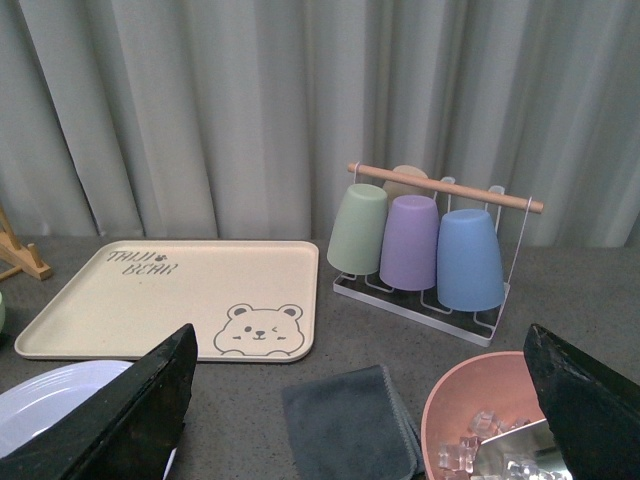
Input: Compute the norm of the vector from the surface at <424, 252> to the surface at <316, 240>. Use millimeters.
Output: 284
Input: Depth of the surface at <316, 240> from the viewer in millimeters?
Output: 735
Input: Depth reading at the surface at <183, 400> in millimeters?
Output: 92
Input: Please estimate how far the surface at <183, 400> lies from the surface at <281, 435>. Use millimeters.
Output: 341
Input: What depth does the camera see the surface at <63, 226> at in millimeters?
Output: 750
